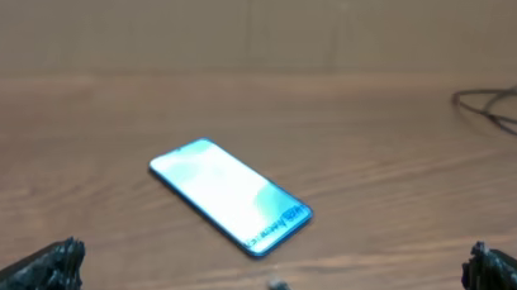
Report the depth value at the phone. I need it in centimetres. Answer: 37.4
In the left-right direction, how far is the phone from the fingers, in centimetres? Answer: left 3.2
